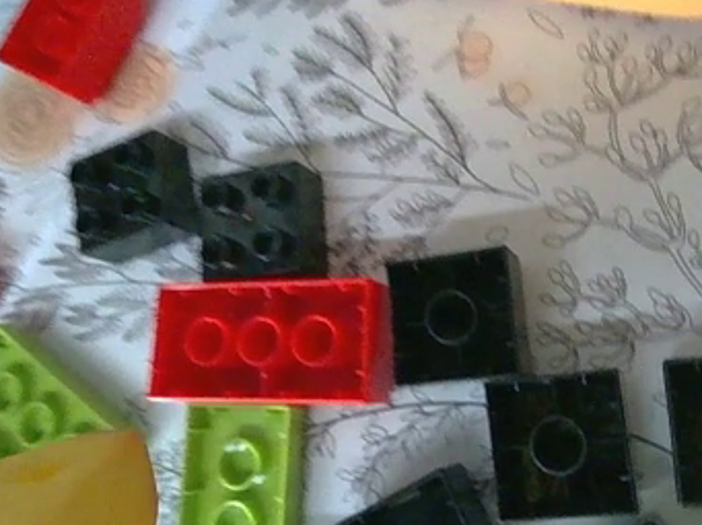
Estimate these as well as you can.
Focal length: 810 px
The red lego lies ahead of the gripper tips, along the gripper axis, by 105 millimetres.
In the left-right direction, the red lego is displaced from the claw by 43 millimetres to the left.
